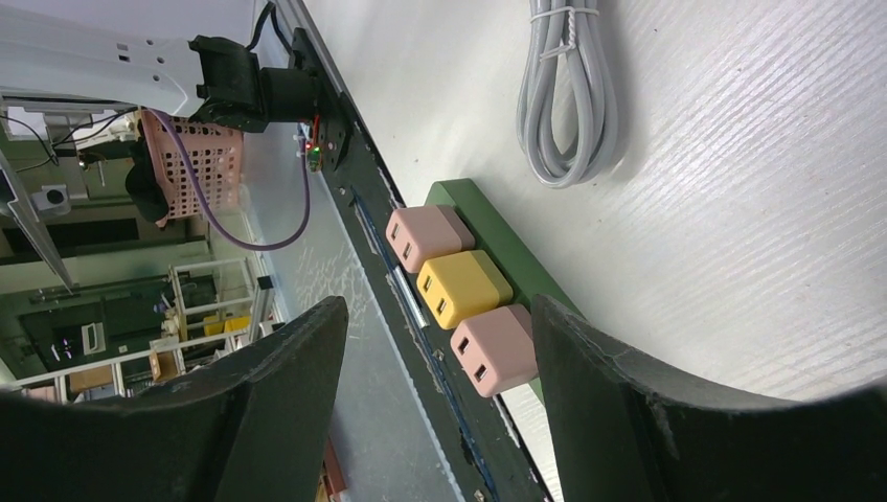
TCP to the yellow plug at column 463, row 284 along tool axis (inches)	2.8
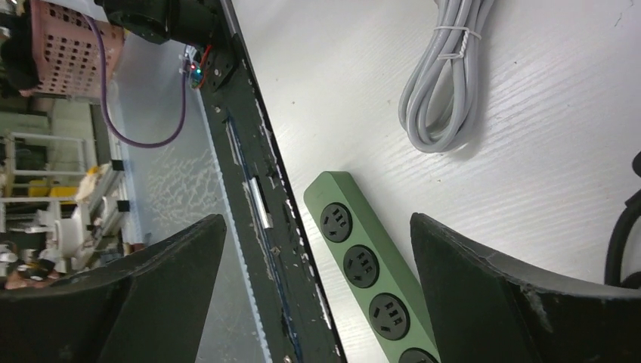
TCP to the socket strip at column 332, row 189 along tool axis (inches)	4.1
